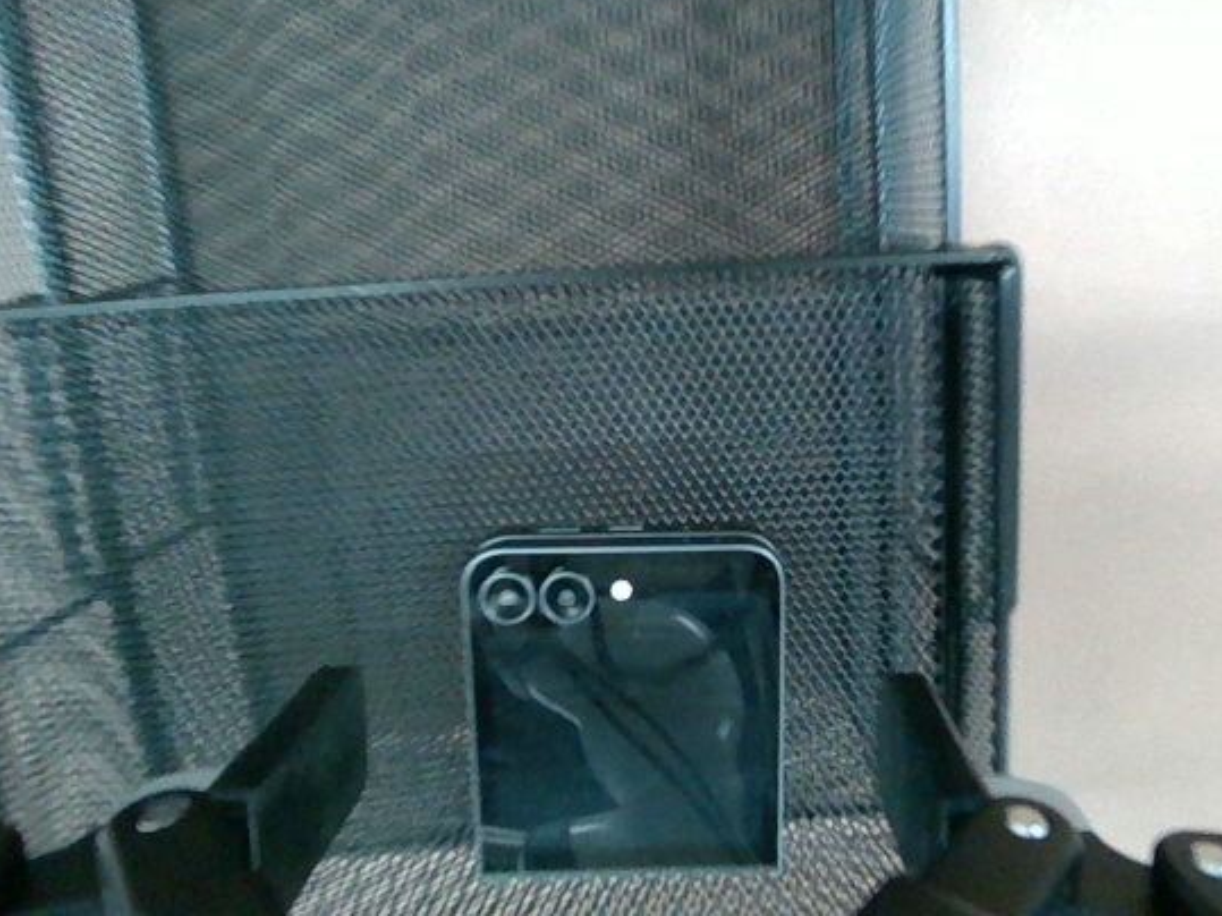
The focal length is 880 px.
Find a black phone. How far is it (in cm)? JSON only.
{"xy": [624, 649], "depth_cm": 19.5}
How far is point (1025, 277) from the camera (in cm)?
33.2
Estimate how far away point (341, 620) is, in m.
0.338
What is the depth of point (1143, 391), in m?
0.338
